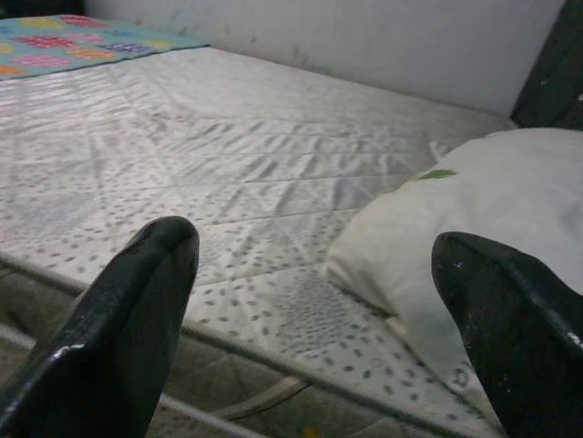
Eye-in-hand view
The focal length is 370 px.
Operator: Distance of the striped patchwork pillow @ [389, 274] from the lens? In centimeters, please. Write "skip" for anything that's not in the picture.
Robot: skip
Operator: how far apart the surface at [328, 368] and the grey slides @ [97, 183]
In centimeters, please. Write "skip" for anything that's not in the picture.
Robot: skip
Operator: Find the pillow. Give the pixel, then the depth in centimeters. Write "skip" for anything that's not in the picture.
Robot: [475, 220], 31.7 cm
